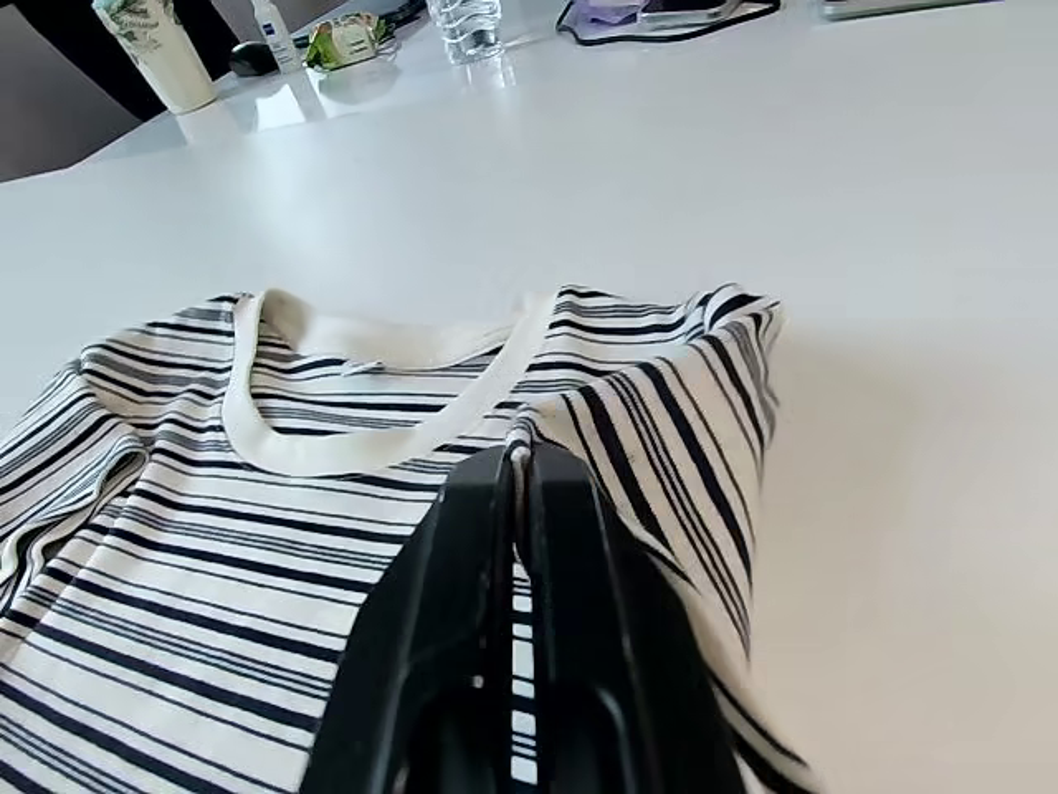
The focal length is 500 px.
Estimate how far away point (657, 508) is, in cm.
13.2
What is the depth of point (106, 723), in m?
0.146
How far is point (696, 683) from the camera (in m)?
0.057
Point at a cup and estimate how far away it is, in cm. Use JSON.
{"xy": [138, 48], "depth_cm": 64.9}
